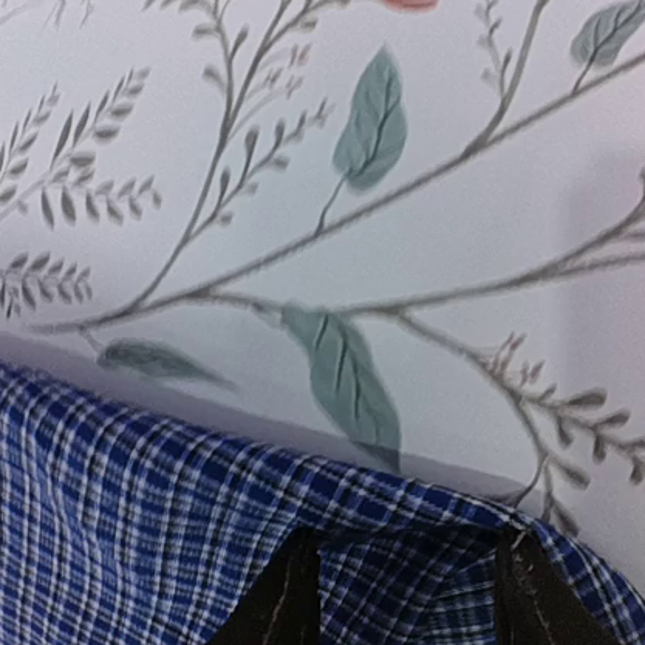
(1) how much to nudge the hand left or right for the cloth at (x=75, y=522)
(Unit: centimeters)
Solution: 8.7 centimeters to the left
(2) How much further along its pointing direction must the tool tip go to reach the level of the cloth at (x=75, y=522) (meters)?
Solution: 0.011 meters
